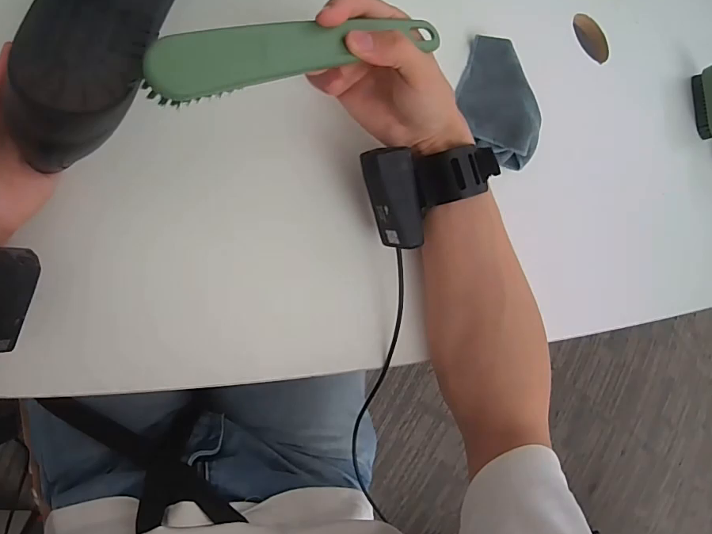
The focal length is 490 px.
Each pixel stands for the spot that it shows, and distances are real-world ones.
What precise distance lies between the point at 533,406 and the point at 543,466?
51mm

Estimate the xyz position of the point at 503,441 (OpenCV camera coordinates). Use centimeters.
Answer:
(11.7, 12.7, 34.1)

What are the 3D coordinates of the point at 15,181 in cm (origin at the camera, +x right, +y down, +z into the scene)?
(-19.7, -5.5, 23.5)

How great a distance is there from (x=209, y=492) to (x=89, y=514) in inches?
4.61

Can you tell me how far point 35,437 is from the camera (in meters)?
0.42

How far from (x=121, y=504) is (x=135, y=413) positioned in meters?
0.10

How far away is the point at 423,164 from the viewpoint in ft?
1.11

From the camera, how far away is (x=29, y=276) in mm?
230

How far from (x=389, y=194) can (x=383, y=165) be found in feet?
0.06

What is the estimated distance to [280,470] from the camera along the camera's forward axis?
47.0cm

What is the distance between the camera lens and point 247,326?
1.152 ft

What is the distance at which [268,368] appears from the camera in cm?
35.2

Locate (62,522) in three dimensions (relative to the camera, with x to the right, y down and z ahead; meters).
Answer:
(-0.260, 0.240, 0.345)

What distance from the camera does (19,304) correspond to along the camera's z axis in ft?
0.76

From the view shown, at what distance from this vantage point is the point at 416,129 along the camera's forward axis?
32.2 cm

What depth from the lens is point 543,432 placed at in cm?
34.5
